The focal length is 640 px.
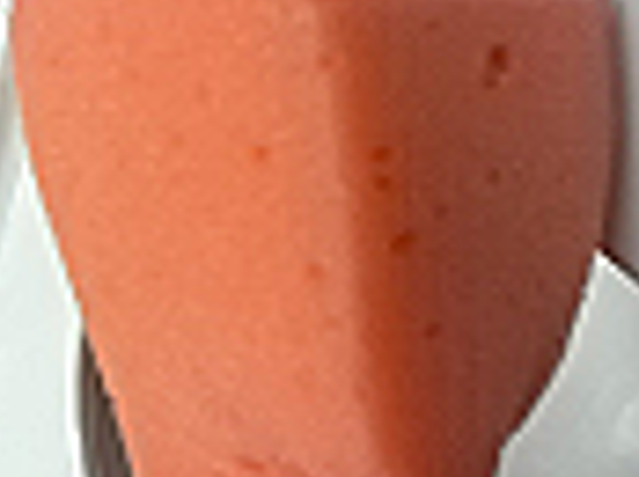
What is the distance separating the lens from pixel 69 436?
279 millimetres

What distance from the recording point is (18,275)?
287 millimetres

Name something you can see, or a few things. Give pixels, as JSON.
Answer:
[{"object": "sponge", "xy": [319, 209]}]

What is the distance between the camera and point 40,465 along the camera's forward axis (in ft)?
0.951

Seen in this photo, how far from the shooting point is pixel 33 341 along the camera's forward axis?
0.955 feet

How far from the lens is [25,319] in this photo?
0.958 ft
